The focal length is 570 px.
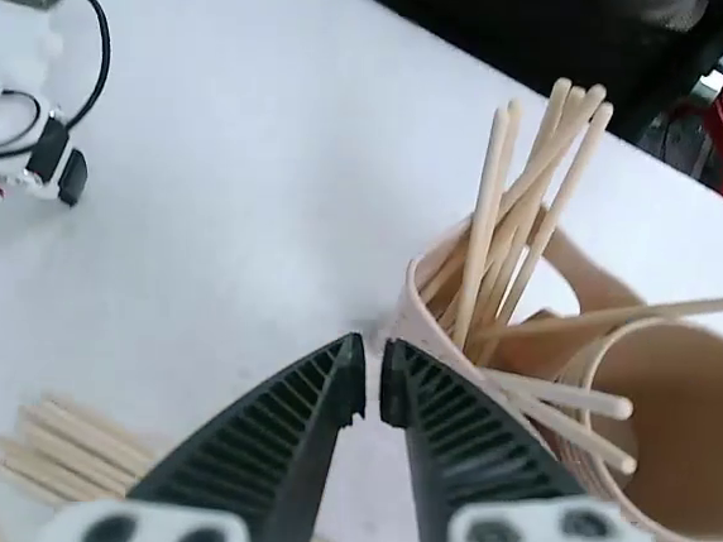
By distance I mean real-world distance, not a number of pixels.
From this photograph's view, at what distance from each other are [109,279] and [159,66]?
0.17m

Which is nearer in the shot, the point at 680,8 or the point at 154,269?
the point at 154,269

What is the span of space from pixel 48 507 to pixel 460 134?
0.36 m

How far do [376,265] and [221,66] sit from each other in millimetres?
197

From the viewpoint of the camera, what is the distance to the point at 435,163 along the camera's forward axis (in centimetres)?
42.7

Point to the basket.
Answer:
(416, 303)

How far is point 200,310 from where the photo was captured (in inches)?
14.33

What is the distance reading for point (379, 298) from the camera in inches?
15.02

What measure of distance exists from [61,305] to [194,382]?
0.307 feet

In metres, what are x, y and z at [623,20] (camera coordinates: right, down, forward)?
(0.295, -0.281, 0.624)

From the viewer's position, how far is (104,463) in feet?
1.07

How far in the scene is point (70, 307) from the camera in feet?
1.17

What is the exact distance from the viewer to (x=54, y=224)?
374 millimetres

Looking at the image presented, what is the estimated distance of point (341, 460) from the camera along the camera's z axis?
13.44 inches

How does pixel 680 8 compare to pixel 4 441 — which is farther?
pixel 680 8

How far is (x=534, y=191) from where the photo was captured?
234 millimetres

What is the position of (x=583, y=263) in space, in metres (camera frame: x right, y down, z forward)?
(0.099, -0.003, 0.250)

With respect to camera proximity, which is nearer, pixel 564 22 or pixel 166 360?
pixel 166 360
